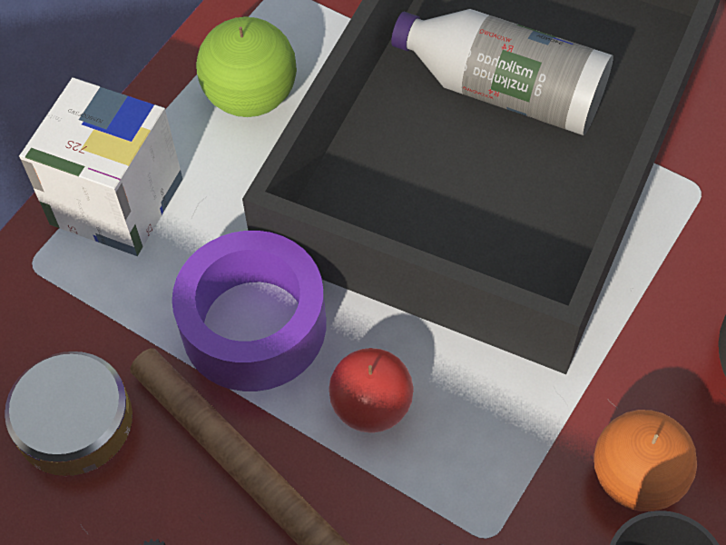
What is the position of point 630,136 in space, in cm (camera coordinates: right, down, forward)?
(21.9, -11.1, 101.8)

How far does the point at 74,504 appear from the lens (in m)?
0.872

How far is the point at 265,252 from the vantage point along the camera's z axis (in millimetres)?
918

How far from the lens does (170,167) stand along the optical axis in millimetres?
975

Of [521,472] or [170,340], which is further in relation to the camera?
[170,340]

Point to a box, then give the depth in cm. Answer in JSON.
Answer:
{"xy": [103, 165], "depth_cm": 90.1}

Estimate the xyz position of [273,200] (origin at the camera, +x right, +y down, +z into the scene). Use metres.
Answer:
(-0.065, -0.053, 0.907)

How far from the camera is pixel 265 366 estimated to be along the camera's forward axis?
880mm

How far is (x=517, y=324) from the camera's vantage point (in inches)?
34.79

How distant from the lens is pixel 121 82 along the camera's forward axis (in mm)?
1564

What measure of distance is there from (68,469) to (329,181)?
30.7 centimetres

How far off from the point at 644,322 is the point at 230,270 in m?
0.314

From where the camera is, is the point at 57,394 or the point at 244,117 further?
the point at 244,117

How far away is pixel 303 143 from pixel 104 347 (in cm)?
21.6

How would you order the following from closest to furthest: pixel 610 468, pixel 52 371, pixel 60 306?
1. pixel 610 468
2. pixel 52 371
3. pixel 60 306

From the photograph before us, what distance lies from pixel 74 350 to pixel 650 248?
0.448 meters

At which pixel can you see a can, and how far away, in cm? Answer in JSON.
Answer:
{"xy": [69, 413], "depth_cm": 86.9}

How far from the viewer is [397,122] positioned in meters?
1.030

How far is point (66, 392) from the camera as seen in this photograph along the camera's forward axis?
0.877m
